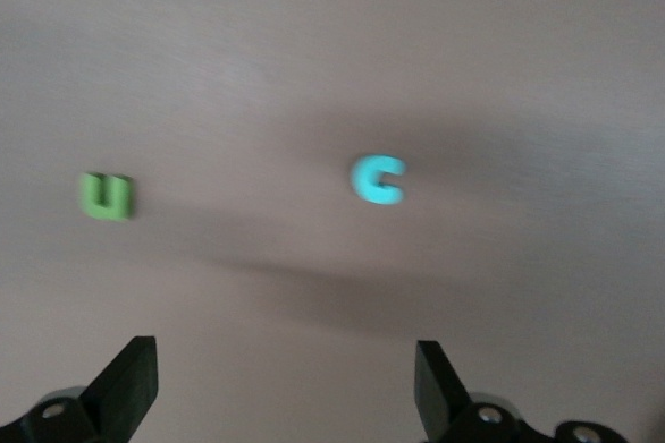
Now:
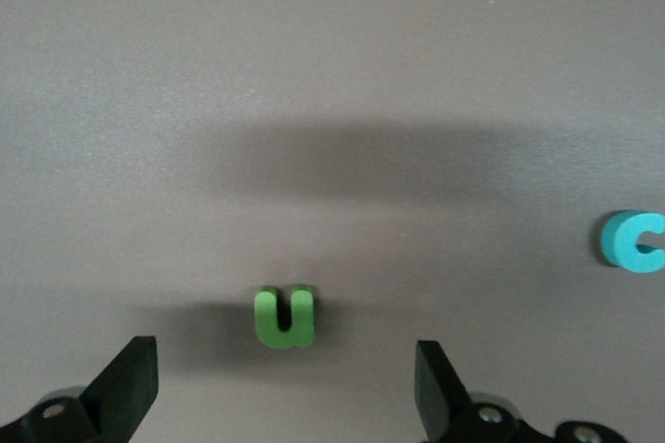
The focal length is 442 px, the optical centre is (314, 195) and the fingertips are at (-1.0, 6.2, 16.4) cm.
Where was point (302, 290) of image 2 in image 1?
[121, 179]
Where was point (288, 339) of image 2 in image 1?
[107, 213]
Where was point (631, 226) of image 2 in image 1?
[374, 166]
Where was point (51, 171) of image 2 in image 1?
out of view
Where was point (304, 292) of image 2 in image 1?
[122, 181]
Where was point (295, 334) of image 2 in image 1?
[111, 210]
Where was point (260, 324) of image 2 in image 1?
[84, 198]
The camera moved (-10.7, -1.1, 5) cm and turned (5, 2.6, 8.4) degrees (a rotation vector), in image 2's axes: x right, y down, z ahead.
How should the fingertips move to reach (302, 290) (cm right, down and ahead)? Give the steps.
Match in image 1: (121, 179)
Lens distortion: small
Corrected for the turn = (121, 179) rotated by (-5, -2.6, -8.4) degrees = (99, 248)
Disparity in x = 99 - 302 = -203 px
Pixels from centre = 99 - 314 = -215 px
Depth = (focal length * move right - pixels from centre * move ahead) / disparity = (442 * (-10.7) - (-215) * 5) / (-203) = (-4729.4 - (-1075)) / (-203) = -3654.4 / (-203) = 18.0 cm
Right of the camera = (x - centre x) * depth / focal length = (302 - 314) * 18.0 / 442 = -0.5 cm
Down from the camera = (y - centre y) * depth / focal length = (290 - 195) * 18.0 / 442 = 3.9 cm
Offset = (right, down, depth) - fingertips = (-0.5, 3.9, 18.0) - (-1.0, 6.2, 16.4) = (0.5, -2.3, 1.6) cm
If I closed now, would that point be between the fingertips? no
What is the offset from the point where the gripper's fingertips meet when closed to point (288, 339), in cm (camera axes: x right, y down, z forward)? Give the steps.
Match in image 1: (107, 213)
Lens distortion: small
Corrected for the turn = (107, 213) rotated by (-5, -2.6, -8.4) degrees = (88, 285)
Disparity in x = 88 - 288 = -200 px
Pixels from centre = 88 - 314 = -226 px
Depth = (focal length * move right - pixels from centre * move ahead) / disparity = (442 * (-10.7) - (-226) * 5) / (-200) = (-4729.4 - (-1130)) / (-200) = -3599.4 / (-200) = 18.0 cm
Right of the camera = (x - centre x) * depth / focal length = (288 - 314) * 18.0 / 442 = -1.1 cm
Down from the camera = (y - centre y) * depth / focal length = (339 - 195) * 18.0 / 442 = 5.9 cm
Offset = (right, down, depth) - fingertips = (-1.1, 5.9, 18.0) - (-1.0, 6.2, 16.4) = (-0.1, -0.3, 1.6) cm
If I closed now, would that point be between the fingertips? no
